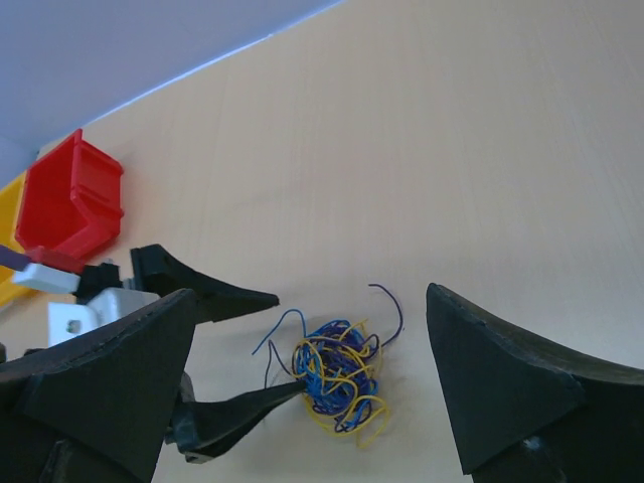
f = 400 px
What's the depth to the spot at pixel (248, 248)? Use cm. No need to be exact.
about 44 centimetres
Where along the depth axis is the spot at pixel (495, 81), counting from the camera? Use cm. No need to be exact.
about 38 centimetres
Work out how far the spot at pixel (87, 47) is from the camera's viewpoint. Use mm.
about 625 millimetres
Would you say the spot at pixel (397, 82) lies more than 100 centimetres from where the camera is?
no
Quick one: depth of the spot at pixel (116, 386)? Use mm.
about 91 millimetres
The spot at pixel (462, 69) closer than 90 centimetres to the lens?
yes
